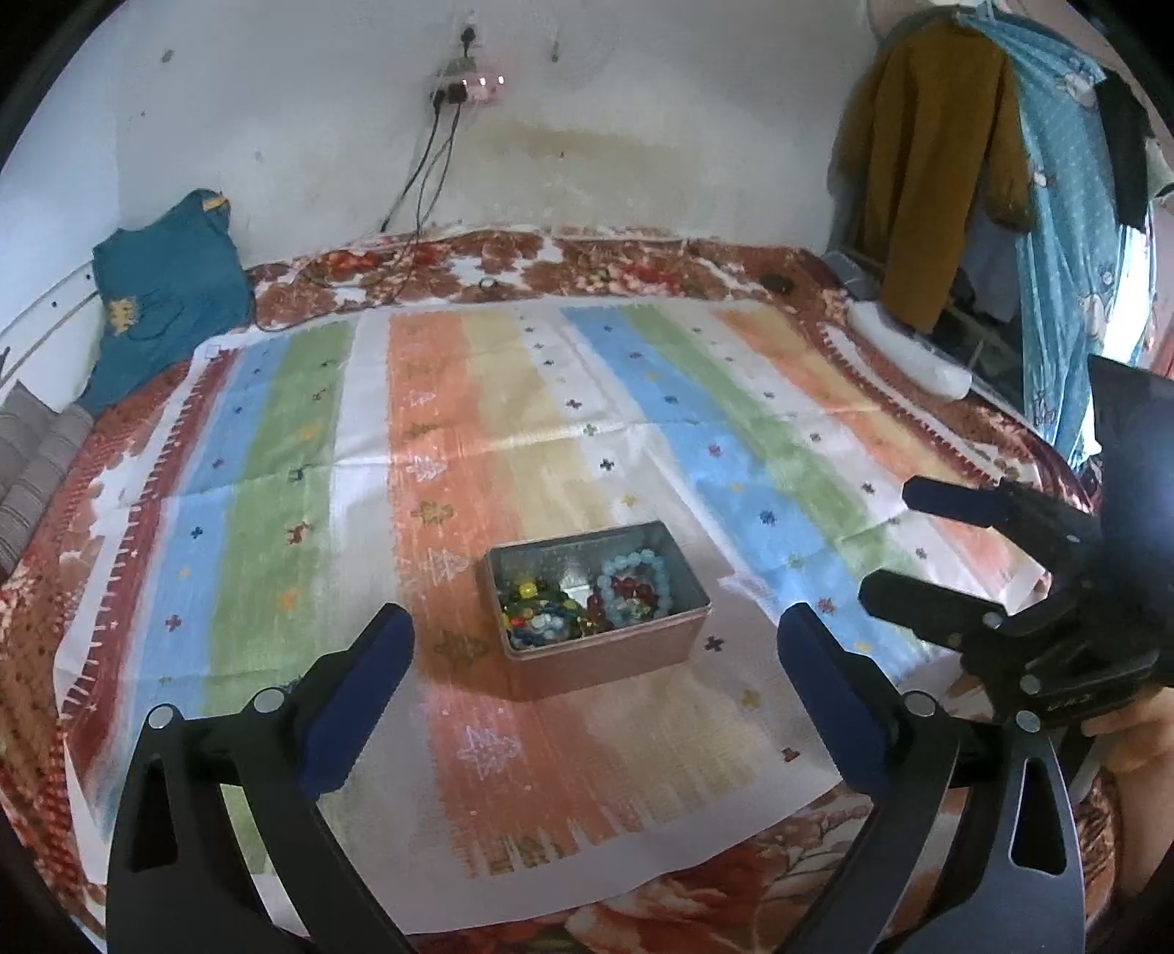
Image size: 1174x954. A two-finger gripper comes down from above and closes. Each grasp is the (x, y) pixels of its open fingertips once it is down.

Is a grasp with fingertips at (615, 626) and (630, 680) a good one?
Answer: Yes

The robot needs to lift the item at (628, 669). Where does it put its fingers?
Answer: [[606, 628], [641, 676]]

